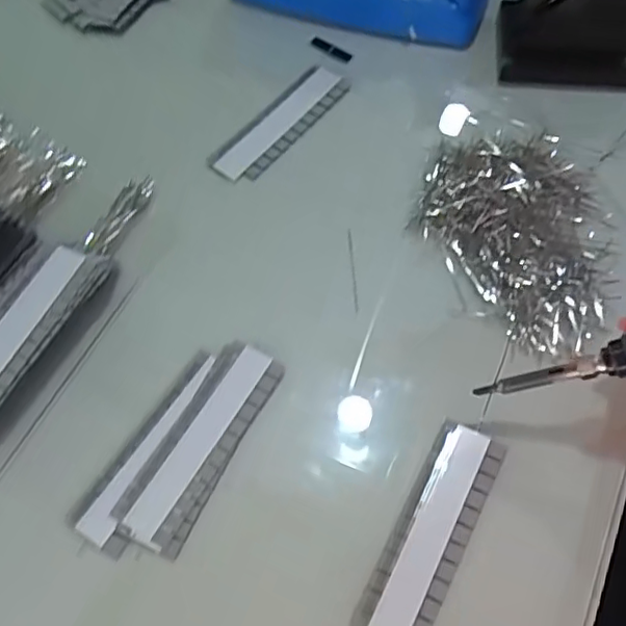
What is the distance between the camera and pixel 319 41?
1.705 ft

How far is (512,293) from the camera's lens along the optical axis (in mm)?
412

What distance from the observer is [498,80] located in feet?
1.622

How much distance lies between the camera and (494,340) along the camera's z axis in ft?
1.335

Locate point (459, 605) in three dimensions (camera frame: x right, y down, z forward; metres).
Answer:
(0.078, 0.155, 0.336)

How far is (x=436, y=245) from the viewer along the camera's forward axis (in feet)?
1.424

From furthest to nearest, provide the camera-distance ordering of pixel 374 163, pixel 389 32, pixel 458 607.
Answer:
pixel 389 32, pixel 374 163, pixel 458 607

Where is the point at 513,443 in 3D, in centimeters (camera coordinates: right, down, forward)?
(11.9, 7.7, 37.5)

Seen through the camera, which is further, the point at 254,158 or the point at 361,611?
the point at 254,158

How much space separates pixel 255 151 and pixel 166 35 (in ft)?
0.491

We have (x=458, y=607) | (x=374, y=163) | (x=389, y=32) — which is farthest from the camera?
(x=389, y=32)

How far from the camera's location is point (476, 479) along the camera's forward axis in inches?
14.27

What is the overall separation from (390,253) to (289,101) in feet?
0.509

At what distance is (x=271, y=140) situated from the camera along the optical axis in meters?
0.478

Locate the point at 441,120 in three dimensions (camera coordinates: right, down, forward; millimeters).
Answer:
(96, -144, 472)

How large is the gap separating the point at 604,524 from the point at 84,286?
33.9 centimetres

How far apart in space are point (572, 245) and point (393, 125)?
0.161 metres

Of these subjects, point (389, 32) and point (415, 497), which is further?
point (389, 32)

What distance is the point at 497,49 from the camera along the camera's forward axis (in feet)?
1.636

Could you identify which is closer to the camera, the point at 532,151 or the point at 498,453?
the point at 498,453

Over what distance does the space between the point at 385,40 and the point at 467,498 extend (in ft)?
1.196

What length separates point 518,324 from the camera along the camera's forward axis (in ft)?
1.328

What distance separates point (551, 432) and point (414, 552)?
0.362 ft
